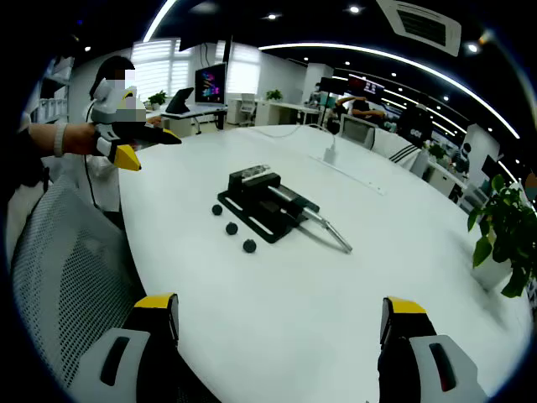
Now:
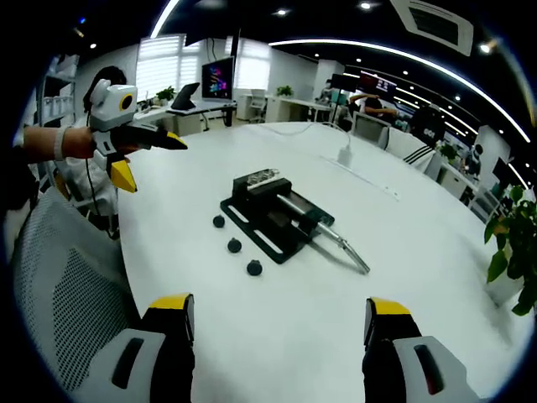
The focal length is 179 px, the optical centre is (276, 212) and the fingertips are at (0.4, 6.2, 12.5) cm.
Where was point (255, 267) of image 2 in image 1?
[250, 244]
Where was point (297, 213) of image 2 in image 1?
[285, 201]
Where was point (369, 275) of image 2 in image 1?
[352, 254]
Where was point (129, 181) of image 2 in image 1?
[134, 161]
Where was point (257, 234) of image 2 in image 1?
[251, 219]
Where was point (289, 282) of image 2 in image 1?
[280, 259]
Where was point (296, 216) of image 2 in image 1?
[285, 203]
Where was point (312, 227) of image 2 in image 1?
[299, 211]
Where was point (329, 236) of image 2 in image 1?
[314, 219]
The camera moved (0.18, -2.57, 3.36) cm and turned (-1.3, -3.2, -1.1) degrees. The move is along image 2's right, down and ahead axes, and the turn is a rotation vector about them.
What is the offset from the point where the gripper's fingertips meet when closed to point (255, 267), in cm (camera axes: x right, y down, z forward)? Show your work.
In image 1: (250, 244)
Lens distortion: small
Without the rotation = (250, 244) rotated by (1.3, 3.2, 1.1) degrees = (260, 239)
Disparity in y = 239 − 267 = -28 px
Pixels from centre = 239 − 212 = 27 px
Depth = (focal length × move down − pixels from centre × move ahead) / disparity = (179 × (-2.57) − 27 × 3.36) / (-28) = (-460.03 − 90.72) / (-28) = -550.75 / (-28) = 19.7 cm
Right of the camera = (x − centre x) × depth / focal length = (255 − 276) × 19.7 / 179 = -2.3 cm
Down from the camera = (y − centre y) × depth / focal length = (267 − 212) × 19.7 / 179 = 6.1 cm
From the fingertips = (right, down, depth) − fingertips = (-2.3, 6.1, 19.7) − (0.4, 6.2, 12.5) = (-2.7, -0.1, 7.2) cm
Would closing now pinch that exact spot? no
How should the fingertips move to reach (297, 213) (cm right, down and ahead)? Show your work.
In image 1: (285, 201)
Lens distortion: small
Without the rotation = (285, 201) rotated by (1.3, 3.2, 1.1) degrees = (295, 197)
Disparity in y = 197 − 213 = -16 px
Pixels from centre = 197 − 212 = -15 px
Depth = (focal length × move down − pixels from centre × move ahead) / disparity = (179 × (-2.57) − (-15) × 3.36) / (-16) = (-460.03 − (-50.4)) / (-16) = -409.63 / (-16) = 25.6 cm
Right of the camera = (x − centre x) × depth / focal length = (297 − 276) × 25.6 / 179 = 3.0 cm
Down from the camera = (y − centre y) × depth / focal length = (213 − 212) × 25.6 / 179 = 0.1 cm
From the fingertips = (right, down, depth) − fingertips = (3.0, 0.1, 25.6) − (0.4, 6.2, 12.5) = (2.6, -6.1, 13.1) cm
Would closing now pinch that exact spot? no
